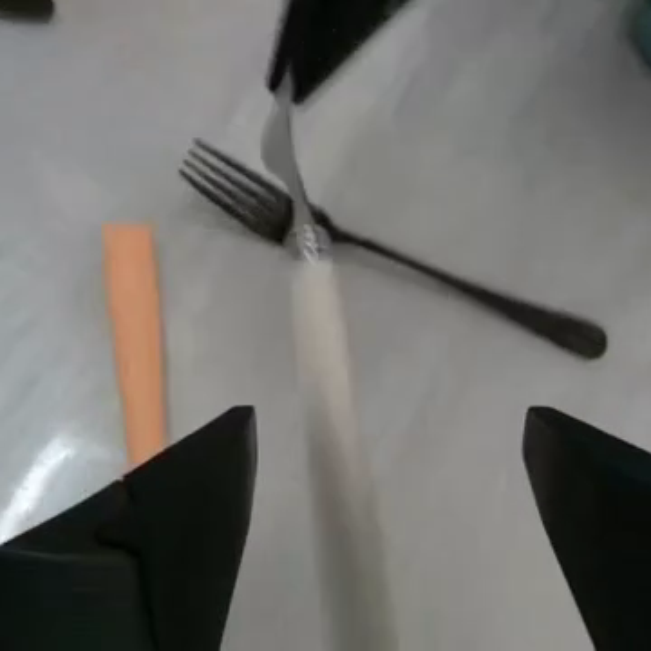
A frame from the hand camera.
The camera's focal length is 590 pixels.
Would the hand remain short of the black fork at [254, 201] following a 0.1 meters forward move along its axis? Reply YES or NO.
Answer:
YES
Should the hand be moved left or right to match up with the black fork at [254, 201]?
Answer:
Left
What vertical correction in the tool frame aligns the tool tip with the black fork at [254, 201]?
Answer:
Up 0.019 meters
